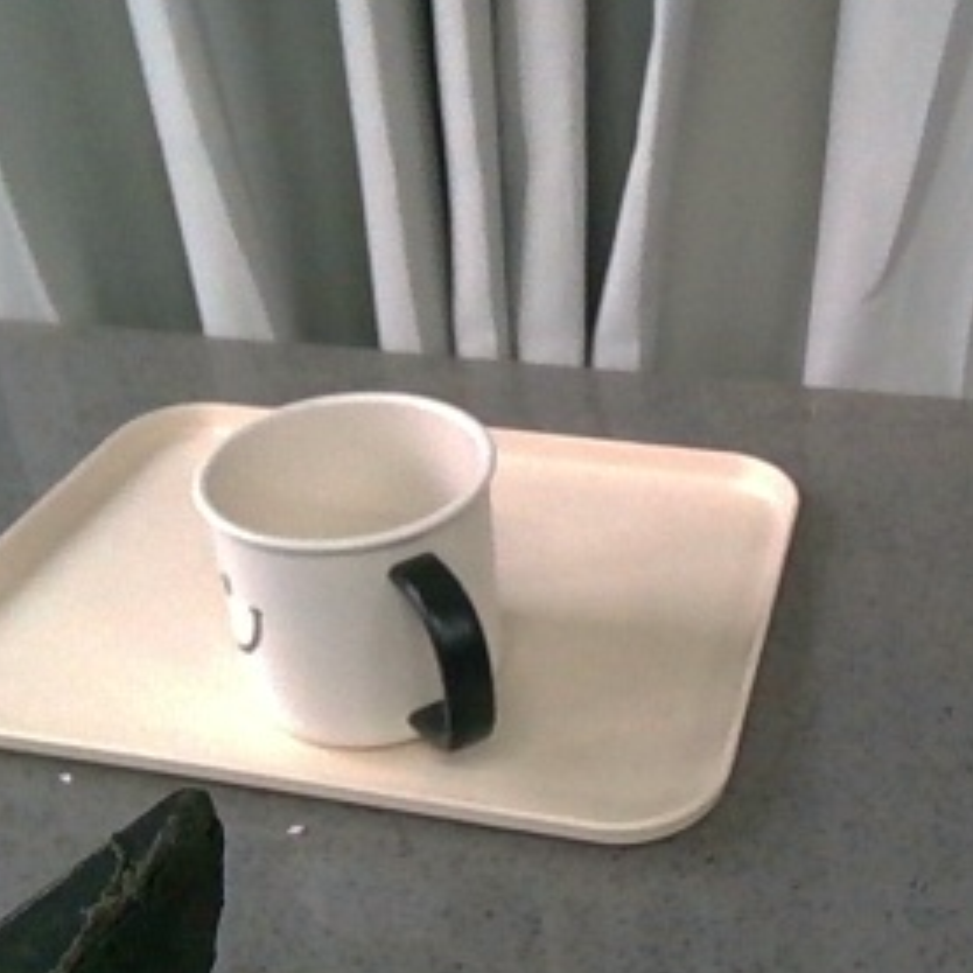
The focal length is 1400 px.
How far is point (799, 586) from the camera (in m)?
0.543
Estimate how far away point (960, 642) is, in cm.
51.1
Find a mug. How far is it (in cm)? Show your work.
Location: (348, 505)
Opposite edges: (343, 397), (350, 747)
Apparent span = sqrt((350 - 343)^2 + (747 - 397)^2) = 350 px
Physical span ≈ 11.7 cm
Distance = focal length * physical span / apparent span = 1400 * 11.7 / 350 = 46.8 cm
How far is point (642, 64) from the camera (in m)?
0.614
